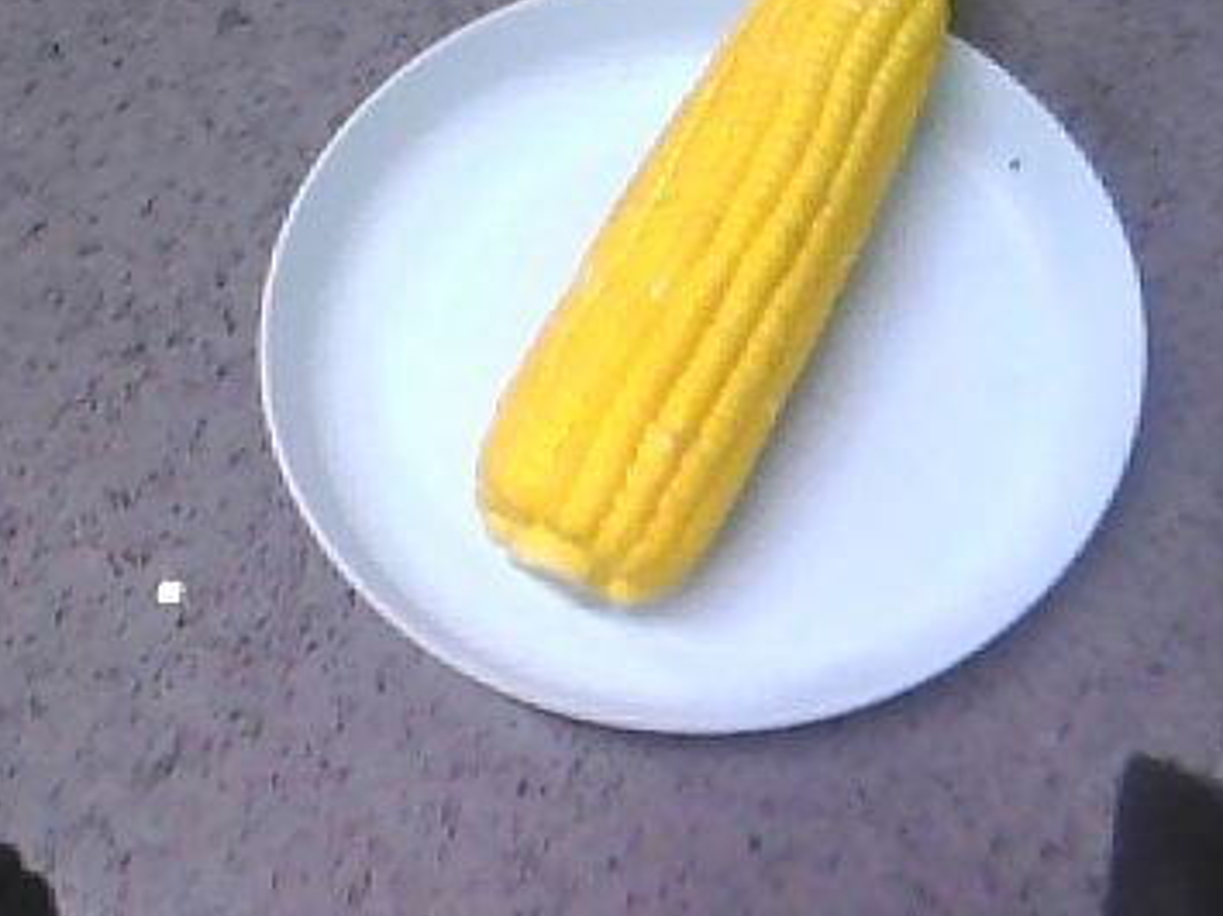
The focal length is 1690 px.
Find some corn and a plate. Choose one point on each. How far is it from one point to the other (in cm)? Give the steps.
Corn: at (635, 411), depth ≈ 31.8 cm
Plate: at (952, 445), depth ≈ 36.1 cm
Gap across the image ≈ 6.9 cm
Depth gap = 36.1 − 31.8 = 4.3 cm
Straight-line distance = √(gap across the image² + depth gap²) = √(6.9² + 4.3²) = 8.1 cm
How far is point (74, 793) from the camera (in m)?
0.343
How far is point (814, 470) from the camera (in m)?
0.361
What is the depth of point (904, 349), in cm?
37.2
